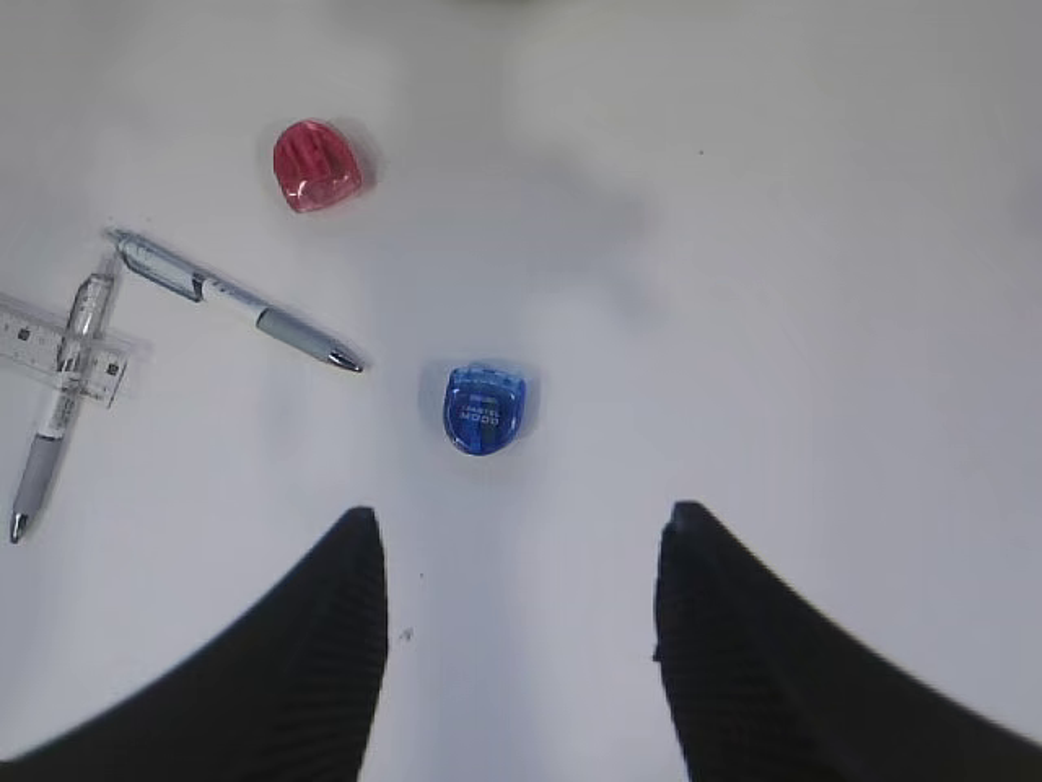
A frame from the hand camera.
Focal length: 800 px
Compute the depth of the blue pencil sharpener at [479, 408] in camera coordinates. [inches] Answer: About 14.6 in from the camera.
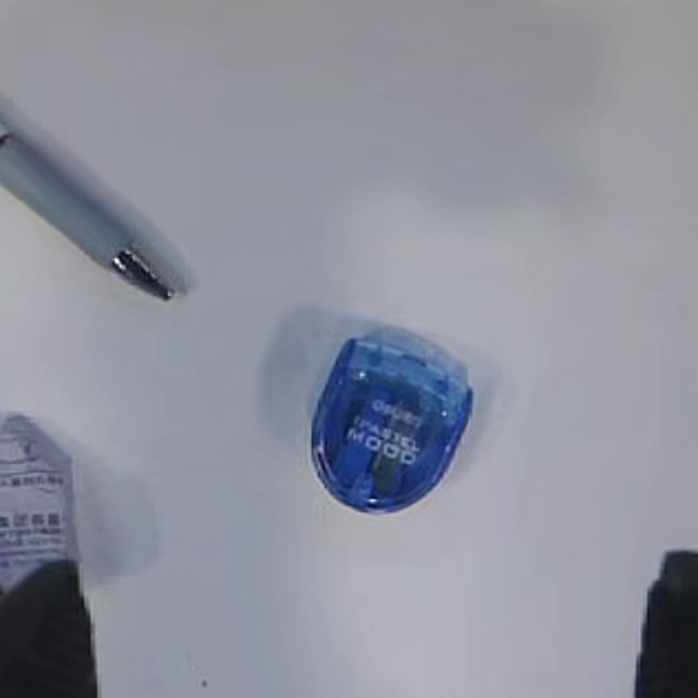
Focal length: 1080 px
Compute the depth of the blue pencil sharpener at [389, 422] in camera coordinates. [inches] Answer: About 10.5 in from the camera.
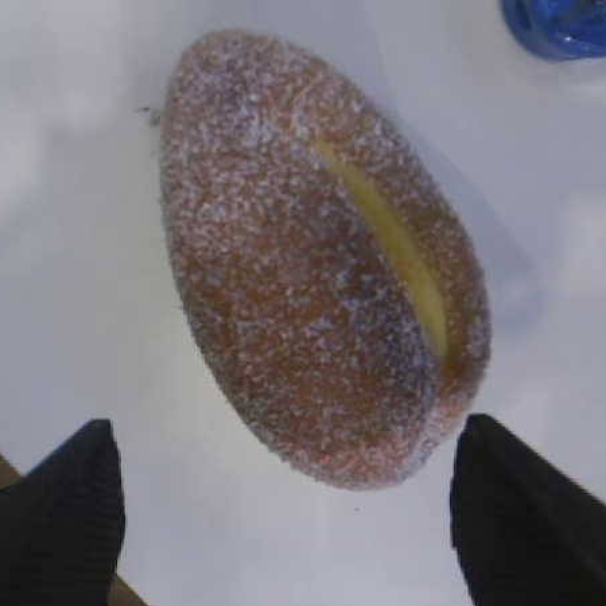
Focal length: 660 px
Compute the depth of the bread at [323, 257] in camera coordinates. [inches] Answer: About 4.9 in from the camera.
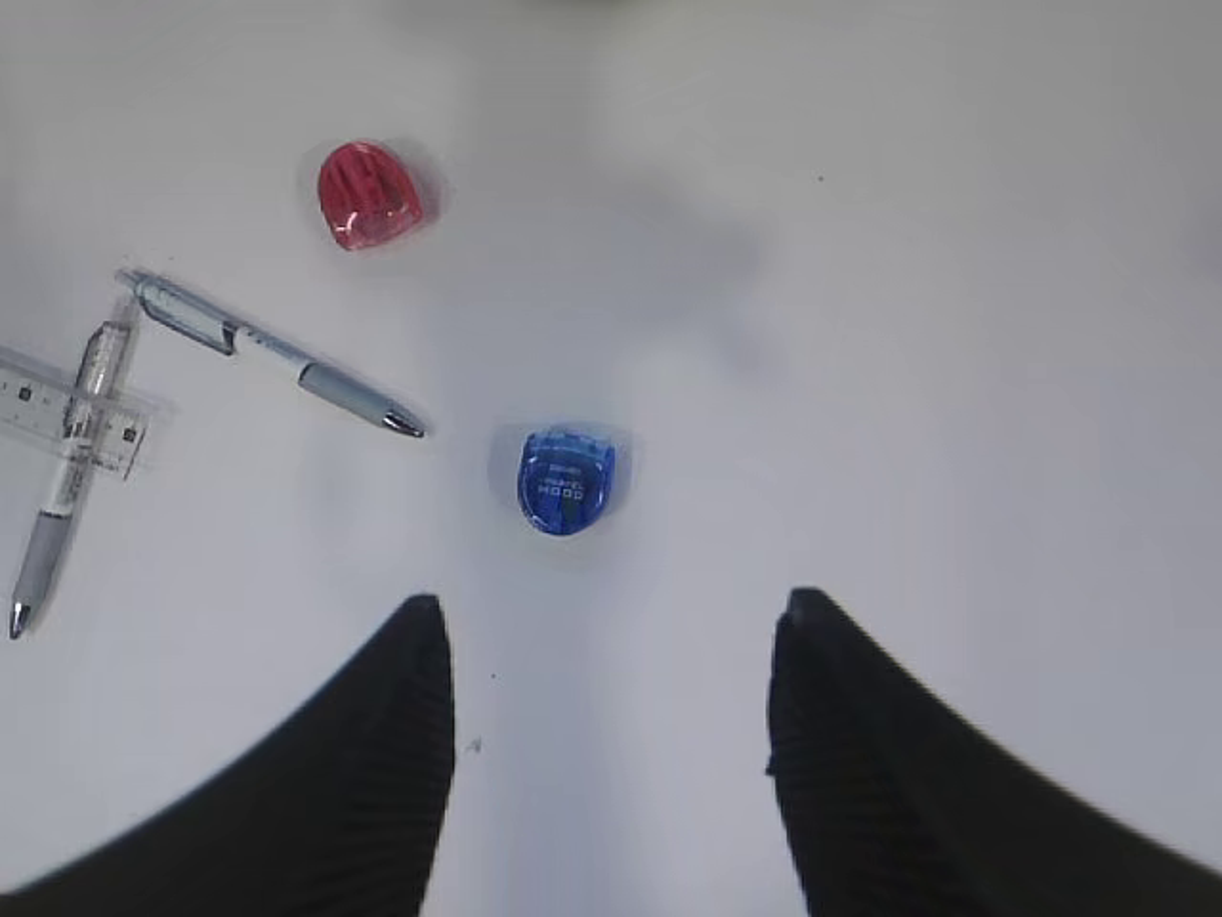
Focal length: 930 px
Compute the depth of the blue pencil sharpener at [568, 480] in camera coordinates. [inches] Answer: About 14.6 in from the camera.
